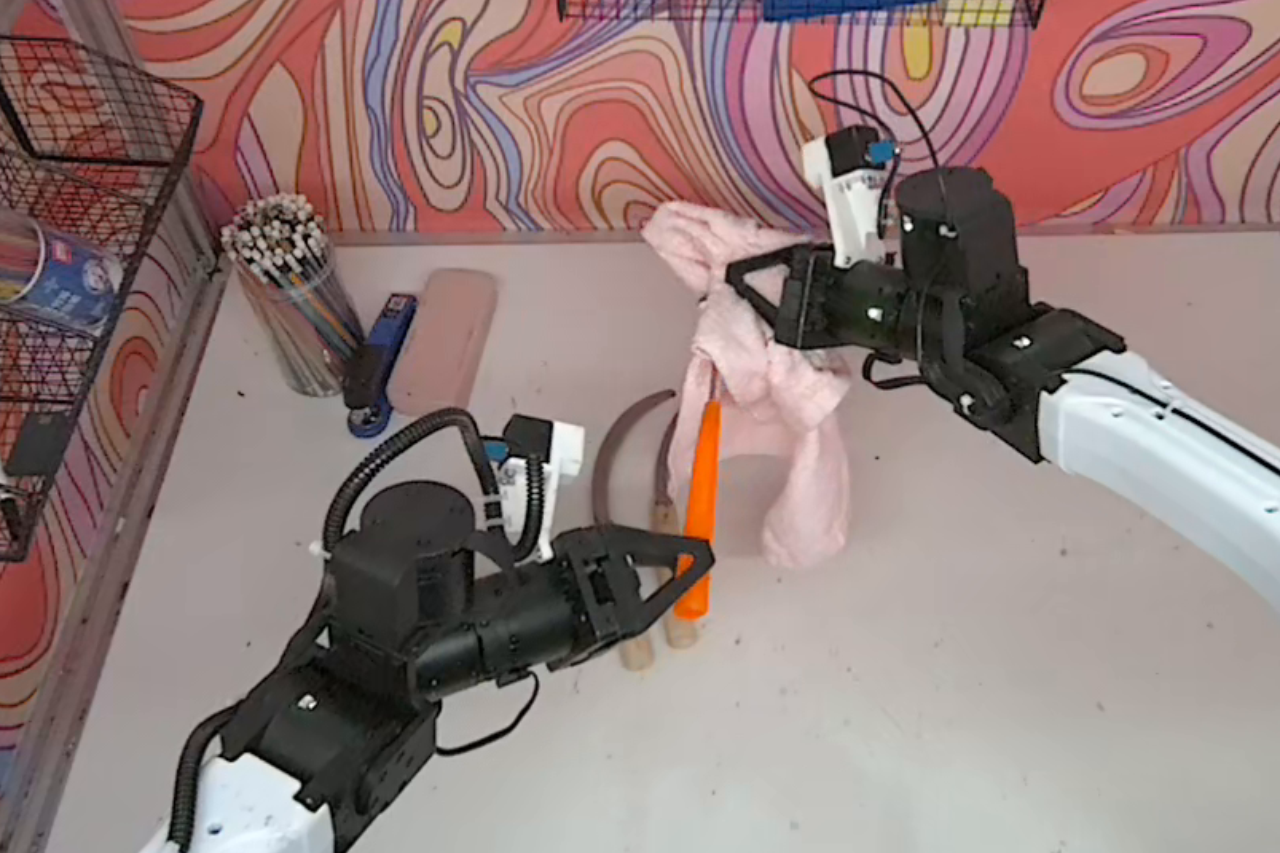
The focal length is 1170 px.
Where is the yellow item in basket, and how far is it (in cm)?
(965, 10), 85.7 cm
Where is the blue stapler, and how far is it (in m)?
(394, 311), 1.116 m
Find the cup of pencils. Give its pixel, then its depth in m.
(279, 249), 0.966 m
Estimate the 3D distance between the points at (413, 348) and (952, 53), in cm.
58.3
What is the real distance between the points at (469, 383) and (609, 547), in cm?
46.4
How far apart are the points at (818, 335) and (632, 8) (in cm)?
45.2
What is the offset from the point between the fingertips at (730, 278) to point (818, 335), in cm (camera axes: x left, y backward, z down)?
-5.6, 7.9, 4.2
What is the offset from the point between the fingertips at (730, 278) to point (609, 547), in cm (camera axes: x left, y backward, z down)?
7.3, 17.7, 16.5
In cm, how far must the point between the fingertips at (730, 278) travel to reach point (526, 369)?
33.9
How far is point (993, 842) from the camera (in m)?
0.847
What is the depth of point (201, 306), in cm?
121.5
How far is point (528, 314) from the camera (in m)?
1.160
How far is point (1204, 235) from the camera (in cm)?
125.7
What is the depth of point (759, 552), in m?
0.887
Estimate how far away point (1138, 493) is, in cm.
59.9
